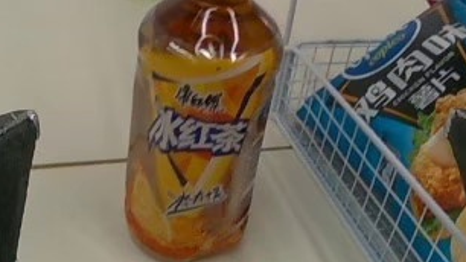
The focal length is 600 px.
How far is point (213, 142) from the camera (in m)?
0.252
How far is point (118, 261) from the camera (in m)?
0.291
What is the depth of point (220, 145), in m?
0.254
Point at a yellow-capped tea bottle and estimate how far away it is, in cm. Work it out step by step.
Position in the image: (201, 118)
Edges: (134, 89), (270, 100)
Apparent size = sqrt((270 - 134)**2 + (100 - 89)**2) = 136 px
True size ~ 5.8 cm
Distance from the camera = focal length * true size / apparent size = 600 * 5.8 / 136 = 25.6 cm
